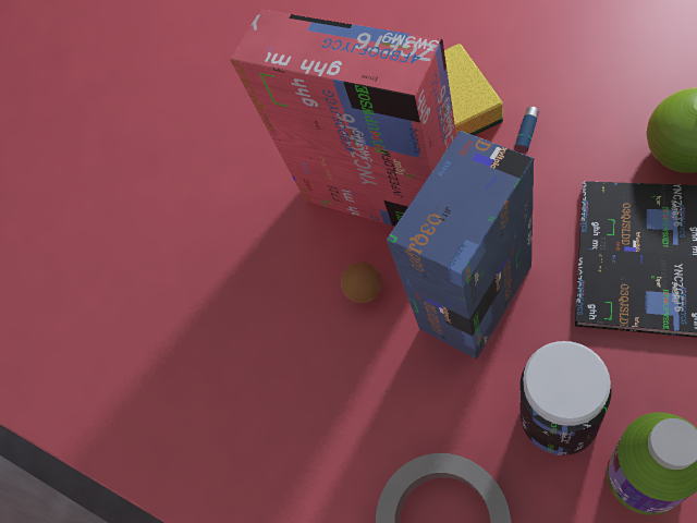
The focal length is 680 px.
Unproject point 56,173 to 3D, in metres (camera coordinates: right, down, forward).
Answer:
(-0.362, -0.109, 0.844)

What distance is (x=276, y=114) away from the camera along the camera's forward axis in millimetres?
599

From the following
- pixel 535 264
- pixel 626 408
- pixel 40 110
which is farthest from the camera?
pixel 40 110

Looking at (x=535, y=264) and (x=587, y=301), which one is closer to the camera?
(x=587, y=301)

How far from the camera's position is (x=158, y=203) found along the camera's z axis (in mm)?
786

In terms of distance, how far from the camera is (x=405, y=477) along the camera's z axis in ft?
1.848

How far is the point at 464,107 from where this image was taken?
2.329 feet

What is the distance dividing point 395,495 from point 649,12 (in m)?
0.582

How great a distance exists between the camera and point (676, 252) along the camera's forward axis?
61.0 cm

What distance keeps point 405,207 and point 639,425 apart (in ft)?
0.938

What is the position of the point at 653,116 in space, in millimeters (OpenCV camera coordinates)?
(283, -135, 632)

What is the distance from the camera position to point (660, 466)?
444mm

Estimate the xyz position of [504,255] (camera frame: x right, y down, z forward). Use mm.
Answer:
(124, -5, 542)

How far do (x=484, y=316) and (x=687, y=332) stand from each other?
0.582 ft

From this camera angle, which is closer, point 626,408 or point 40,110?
point 626,408

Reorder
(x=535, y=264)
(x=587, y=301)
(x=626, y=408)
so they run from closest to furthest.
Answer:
(x=626, y=408), (x=587, y=301), (x=535, y=264)

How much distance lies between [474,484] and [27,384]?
47.2cm

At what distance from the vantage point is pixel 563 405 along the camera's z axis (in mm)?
477

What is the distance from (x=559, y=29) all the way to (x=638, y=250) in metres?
0.293

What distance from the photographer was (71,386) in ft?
2.305

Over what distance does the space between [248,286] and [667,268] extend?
1.315ft

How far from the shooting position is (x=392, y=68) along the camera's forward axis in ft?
1.661
